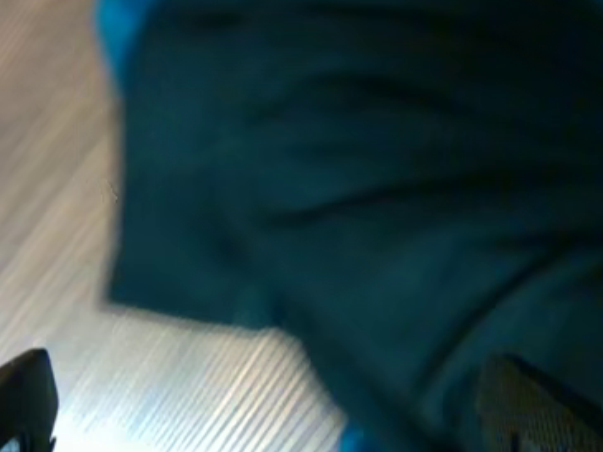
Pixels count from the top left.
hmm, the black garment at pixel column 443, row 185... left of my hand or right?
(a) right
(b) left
(a) right
